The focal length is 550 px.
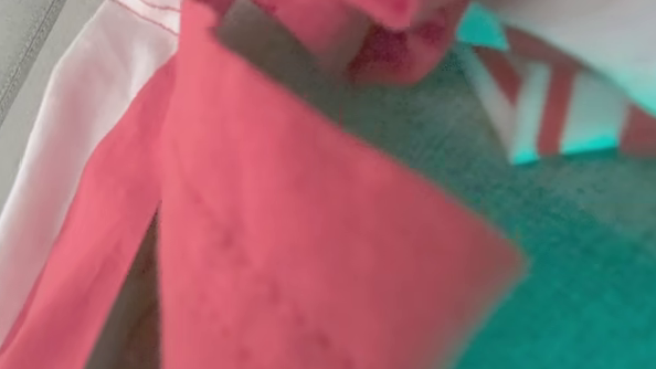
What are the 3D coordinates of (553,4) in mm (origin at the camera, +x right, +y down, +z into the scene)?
(29, -23, 77)

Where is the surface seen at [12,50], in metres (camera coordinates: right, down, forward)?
(-0.297, -0.128, 0.463)

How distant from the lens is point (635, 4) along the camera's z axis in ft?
0.234

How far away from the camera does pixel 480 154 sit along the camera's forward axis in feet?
0.327

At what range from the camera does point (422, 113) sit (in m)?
0.108

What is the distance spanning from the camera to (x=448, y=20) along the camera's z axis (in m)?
0.088

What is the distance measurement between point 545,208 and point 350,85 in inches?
1.75

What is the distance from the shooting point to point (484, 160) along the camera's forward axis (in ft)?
0.326

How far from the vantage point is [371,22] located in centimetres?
9.8

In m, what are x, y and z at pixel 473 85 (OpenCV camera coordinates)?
(0.025, -0.018, 0.104)

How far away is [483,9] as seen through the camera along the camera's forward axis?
3.28 inches

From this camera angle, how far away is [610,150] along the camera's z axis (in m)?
0.089

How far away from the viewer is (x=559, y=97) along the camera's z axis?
0.292 ft
